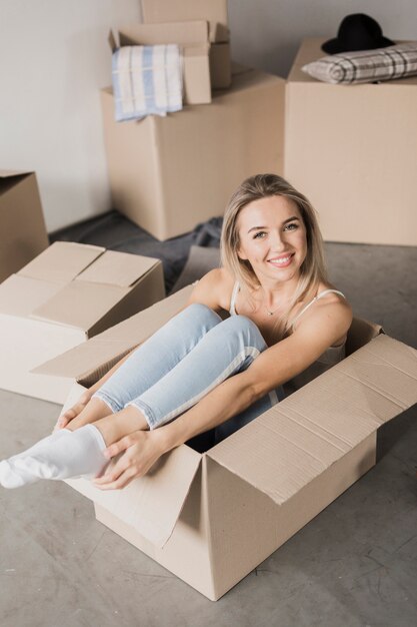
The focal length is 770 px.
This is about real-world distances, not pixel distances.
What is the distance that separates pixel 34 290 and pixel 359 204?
48.1 inches

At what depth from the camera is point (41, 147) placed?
288 centimetres

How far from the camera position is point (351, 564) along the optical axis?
1601 mm

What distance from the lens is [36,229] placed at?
8.64 feet

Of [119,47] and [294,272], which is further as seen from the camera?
[119,47]

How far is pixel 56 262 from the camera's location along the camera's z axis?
2.33m

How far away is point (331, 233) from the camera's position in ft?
9.33

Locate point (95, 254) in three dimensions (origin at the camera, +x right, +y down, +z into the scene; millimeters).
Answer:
(-345, -179, 2348)

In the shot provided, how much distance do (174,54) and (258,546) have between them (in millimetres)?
1714

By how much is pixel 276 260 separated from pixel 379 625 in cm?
75

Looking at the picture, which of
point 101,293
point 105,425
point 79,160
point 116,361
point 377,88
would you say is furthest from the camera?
point 79,160

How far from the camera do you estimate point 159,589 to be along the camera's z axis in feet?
5.18

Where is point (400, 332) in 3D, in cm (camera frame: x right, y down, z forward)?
(58, 6, 233)

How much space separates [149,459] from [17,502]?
0.58 metres

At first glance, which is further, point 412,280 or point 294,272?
point 412,280

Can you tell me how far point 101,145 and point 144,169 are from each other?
305 mm

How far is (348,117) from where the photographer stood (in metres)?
2.60

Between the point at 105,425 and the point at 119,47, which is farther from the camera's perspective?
the point at 119,47

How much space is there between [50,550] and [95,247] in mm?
1007

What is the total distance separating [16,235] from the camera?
8.33 ft

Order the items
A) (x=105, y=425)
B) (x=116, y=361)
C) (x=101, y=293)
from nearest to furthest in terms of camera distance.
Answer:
(x=105, y=425) → (x=116, y=361) → (x=101, y=293)

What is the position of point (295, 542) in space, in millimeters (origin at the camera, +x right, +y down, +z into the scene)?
(188, 494, 1662)

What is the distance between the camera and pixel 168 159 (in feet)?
9.09
